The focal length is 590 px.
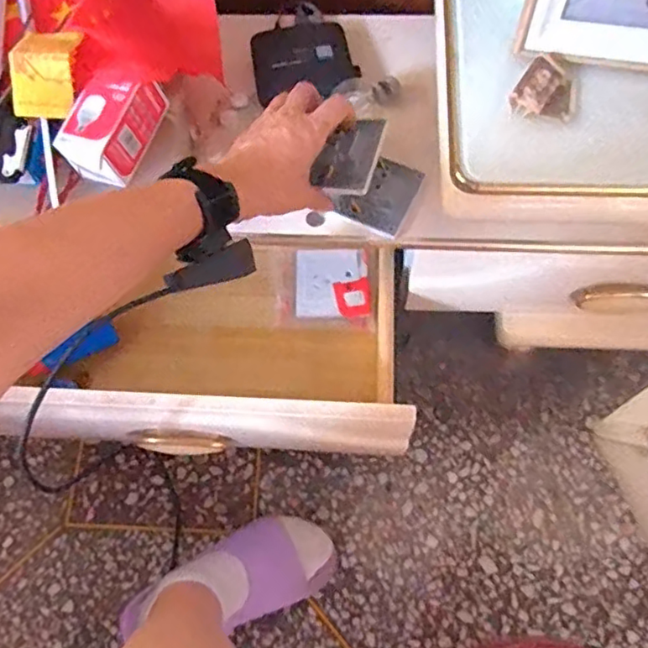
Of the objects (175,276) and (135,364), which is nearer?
(175,276)

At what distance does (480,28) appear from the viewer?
0.525 m

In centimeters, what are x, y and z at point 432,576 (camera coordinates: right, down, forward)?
(13.9, 32.3, 75.3)

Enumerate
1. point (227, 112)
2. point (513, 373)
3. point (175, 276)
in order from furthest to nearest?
point (513, 373) > point (227, 112) > point (175, 276)

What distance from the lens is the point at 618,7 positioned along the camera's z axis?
0.458 m

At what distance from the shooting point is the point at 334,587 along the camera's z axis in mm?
749

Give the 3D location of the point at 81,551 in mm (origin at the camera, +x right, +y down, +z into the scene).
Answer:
(-320, 299, 775)

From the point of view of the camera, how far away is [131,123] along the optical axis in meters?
0.540

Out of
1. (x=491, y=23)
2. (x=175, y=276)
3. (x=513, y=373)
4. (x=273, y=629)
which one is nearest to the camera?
(x=175, y=276)

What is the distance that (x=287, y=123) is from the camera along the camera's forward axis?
507 mm

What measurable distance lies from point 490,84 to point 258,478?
0.571m

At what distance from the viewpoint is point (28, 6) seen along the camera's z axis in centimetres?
58.5

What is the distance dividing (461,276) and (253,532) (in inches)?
16.15

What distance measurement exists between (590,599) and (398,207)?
54.8 cm

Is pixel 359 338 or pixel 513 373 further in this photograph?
pixel 513 373

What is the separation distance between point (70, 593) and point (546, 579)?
60.9 centimetres

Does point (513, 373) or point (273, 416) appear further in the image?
point (513, 373)

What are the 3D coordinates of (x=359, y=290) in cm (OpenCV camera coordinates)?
(4.3, -4.1, 70.7)

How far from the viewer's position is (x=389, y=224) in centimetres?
60.4

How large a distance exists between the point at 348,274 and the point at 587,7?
1.198 feet

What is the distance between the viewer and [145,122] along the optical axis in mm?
554

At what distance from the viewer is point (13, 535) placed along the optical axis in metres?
0.787

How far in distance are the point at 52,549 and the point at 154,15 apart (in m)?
0.662
